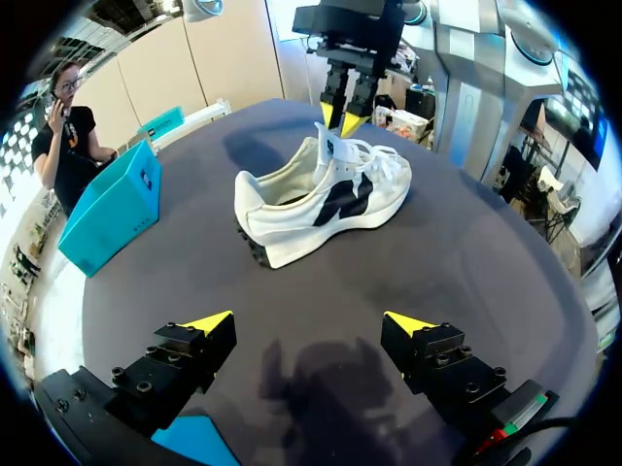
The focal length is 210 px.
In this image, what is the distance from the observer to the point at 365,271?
25.3 centimetres

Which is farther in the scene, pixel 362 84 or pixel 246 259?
pixel 246 259

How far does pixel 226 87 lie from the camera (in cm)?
156.2

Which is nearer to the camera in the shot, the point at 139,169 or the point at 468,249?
the point at 468,249

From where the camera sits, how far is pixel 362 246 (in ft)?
0.911

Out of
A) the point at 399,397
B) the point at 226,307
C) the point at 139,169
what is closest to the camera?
the point at 399,397

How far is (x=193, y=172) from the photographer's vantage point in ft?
1.610

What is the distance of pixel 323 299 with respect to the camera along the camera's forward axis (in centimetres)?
23.7

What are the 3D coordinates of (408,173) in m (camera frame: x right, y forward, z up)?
(0.152, 0.279, 0.099)

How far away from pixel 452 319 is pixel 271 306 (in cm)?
22.7

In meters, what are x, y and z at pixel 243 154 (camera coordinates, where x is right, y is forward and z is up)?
(-0.177, 0.500, 0.222)

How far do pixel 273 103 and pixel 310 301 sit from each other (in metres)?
0.959

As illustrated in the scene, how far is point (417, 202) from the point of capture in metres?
0.318

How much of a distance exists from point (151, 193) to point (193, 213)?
0.538 ft

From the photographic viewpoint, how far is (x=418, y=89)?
5.904 feet

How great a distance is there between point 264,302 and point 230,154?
1.456ft

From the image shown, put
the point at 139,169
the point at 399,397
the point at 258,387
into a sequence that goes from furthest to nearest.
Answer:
the point at 139,169, the point at 258,387, the point at 399,397

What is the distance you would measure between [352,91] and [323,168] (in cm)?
273.7

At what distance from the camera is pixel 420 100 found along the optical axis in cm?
179.5

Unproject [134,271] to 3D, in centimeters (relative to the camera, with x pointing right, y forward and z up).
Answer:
(-35.0, 29.7, -6.8)

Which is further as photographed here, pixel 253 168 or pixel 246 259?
pixel 253 168

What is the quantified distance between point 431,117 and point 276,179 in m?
2.646

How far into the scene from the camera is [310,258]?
276mm
